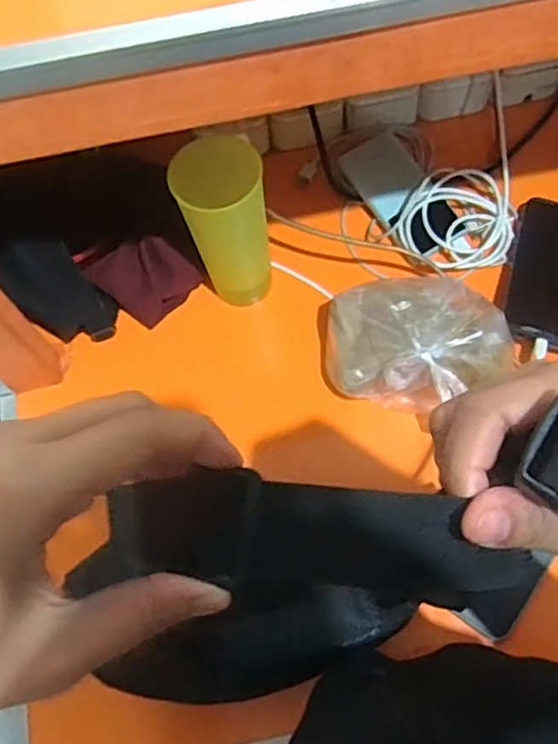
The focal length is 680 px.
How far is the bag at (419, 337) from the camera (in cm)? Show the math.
Endpoints: (322, 344), (514, 345)
True span ≈ 16.6 cm
Span in pixels = √((514 - 322)² + (345 - 344)²) = 192 px
Depth = focal length · true span / span in pixels = 680 · 16.6 / 192 = 58.8 cm
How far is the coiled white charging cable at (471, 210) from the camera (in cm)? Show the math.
Endpoints: (395, 221), (516, 221)
True span ≈ 11.7 cm
Span in pixels = 516 - 395 = 121 px
Depth = focal length · true span / span in pixels = 680 · 11.7 / 121 = 65.8 cm
